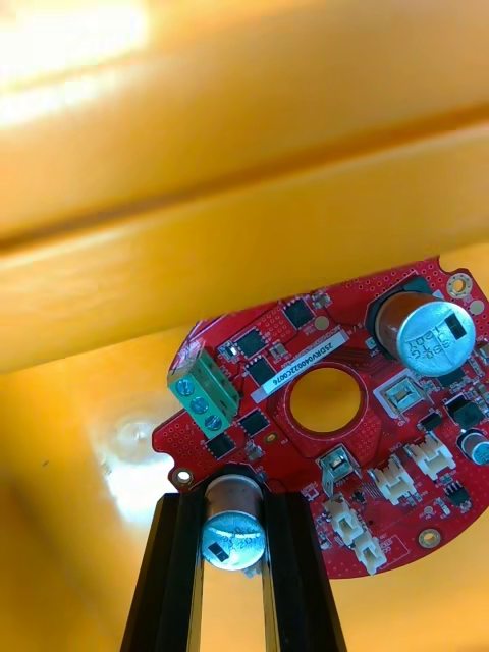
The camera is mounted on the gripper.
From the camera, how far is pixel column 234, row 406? About 0.103 meters
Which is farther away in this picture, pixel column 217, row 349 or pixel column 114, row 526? Pixel column 114, row 526
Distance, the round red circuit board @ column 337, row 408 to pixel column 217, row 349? About 0.037 meters
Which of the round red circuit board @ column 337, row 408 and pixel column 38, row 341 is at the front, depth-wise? Pixel column 38, row 341
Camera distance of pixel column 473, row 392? About 0.107 meters
